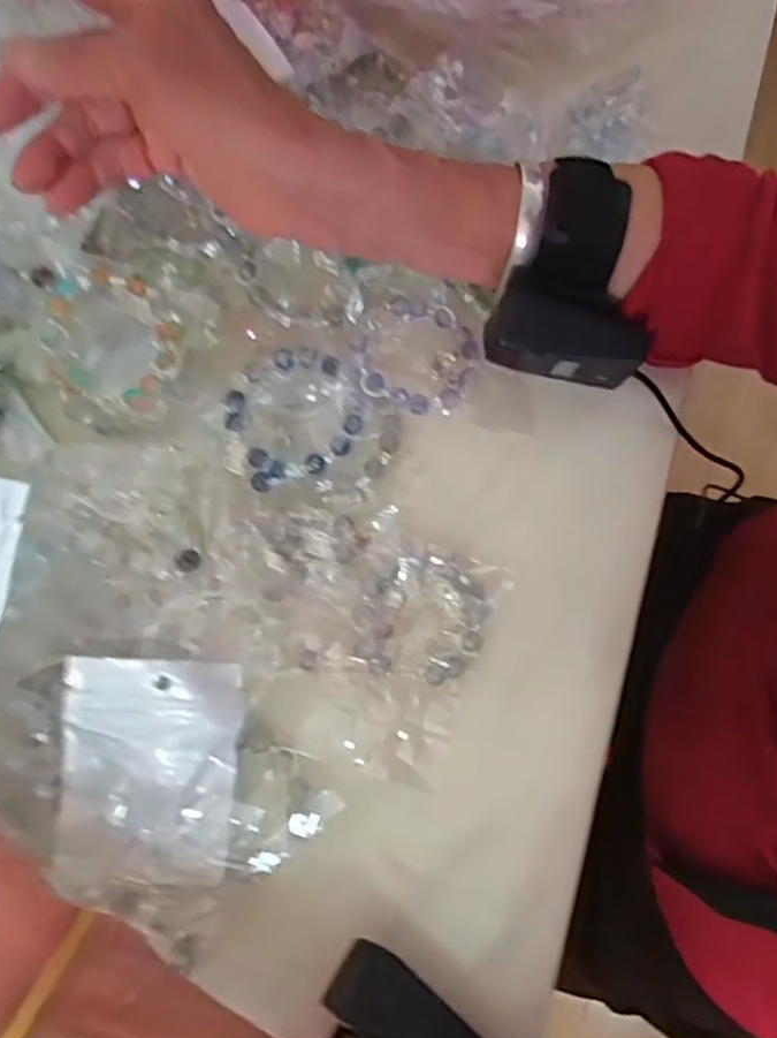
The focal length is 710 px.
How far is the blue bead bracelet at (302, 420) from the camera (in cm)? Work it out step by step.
Edges: (279, 348), (279, 485)
Actual size ≈ 6.4 cm
Apparent size = 485 - 348 = 137 px
Depth = focal length · actual size / apparent size = 710 · 6.4 / 137 = 33.2 cm
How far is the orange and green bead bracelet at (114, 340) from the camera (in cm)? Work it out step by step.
Edges: (102, 268), (102, 408)
Actual size ≈ 6.2 cm
Apparent size = 408 - 268 = 140 px
Depth = focal length · actual size / apparent size = 710 · 6.2 / 140 = 31.4 cm
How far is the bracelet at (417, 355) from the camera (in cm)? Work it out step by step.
Edges: (357, 351), (479, 351)
Actual size ≈ 5.8 cm
Apparent size = 479 - 357 = 122 px
Depth = focal length · actual size / apparent size = 710 · 5.8 / 122 = 33.8 cm
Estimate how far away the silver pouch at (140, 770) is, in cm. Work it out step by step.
Edges: (150, 659), (150, 883)
Actual size ≈ 9.0 cm
Apparent size = 883 - 659 = 224 px
Depth = focal length · actual size / apparent size = 710 · 9.0 / 224 = 28.5 cm
